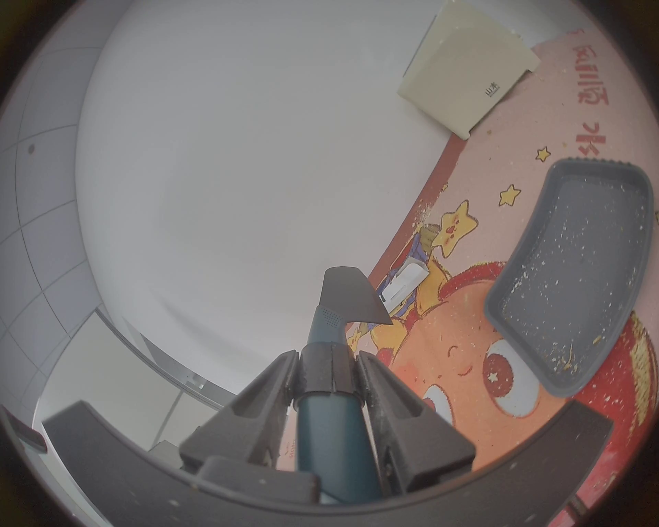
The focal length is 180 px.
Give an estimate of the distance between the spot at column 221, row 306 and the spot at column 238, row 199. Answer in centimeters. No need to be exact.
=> 45 cm
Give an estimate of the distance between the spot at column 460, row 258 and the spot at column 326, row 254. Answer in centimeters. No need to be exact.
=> 34 cm
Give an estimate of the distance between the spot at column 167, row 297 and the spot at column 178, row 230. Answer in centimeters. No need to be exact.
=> 45 cm
